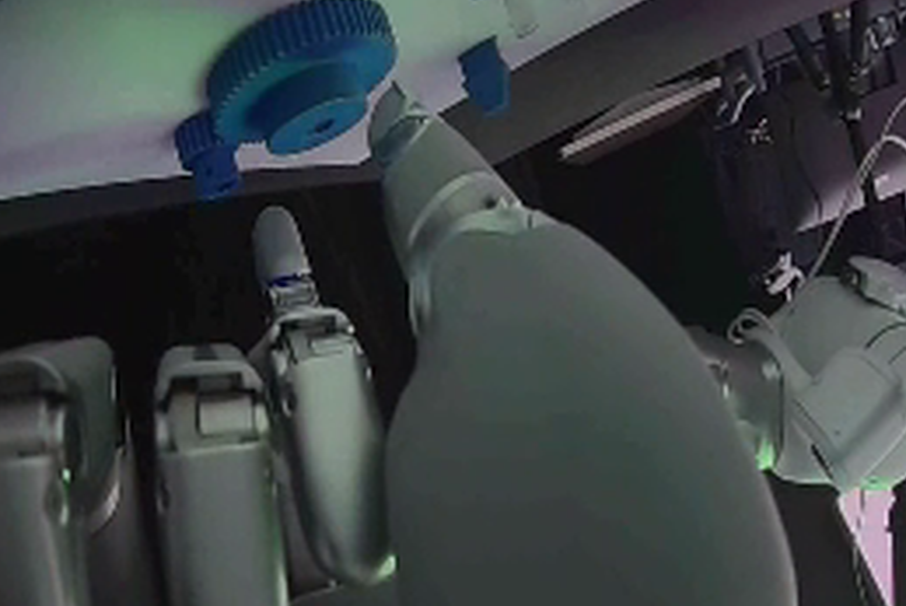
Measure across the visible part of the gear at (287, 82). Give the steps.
Physical size ≈ 5.6 cm
Edges: (210, 122), (388, 32)
Size in pixels = √((388 - 210)² + (122 - 32)²) = 199 px
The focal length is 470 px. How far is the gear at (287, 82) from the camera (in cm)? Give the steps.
Distance from the camera = focal length × physical size / size in pixels = 470 × 5.6 / 199 = 13.2 cm
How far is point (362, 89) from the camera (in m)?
0.140
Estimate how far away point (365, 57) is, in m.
0.134
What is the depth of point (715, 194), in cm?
198.9
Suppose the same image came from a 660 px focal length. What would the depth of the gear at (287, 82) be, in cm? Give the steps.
Distance from the camera = focal length × physical size / size in pixels = 660 × 5.6 / 199 = 18.6 cm
